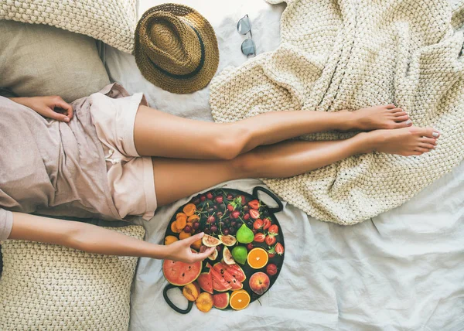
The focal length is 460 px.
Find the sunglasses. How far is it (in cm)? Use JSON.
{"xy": [244, 31], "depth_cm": 153.6}
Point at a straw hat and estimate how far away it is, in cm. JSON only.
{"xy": [175, 48], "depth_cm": 145.4}
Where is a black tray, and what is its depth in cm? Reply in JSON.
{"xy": [245, 267], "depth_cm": 144.5}
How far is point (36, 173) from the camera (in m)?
1.295
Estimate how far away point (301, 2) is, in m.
1.511
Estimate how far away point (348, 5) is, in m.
1.431
